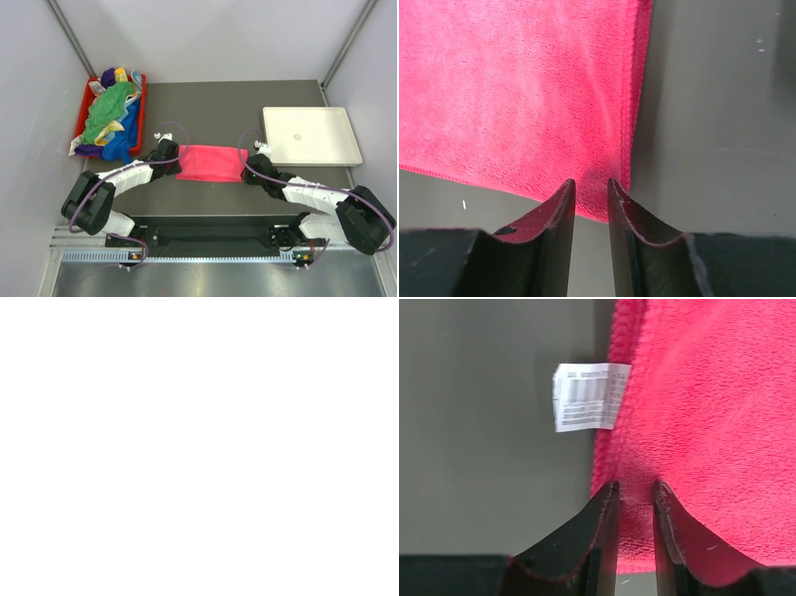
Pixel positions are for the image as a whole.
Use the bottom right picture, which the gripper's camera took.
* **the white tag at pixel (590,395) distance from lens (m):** 0.13
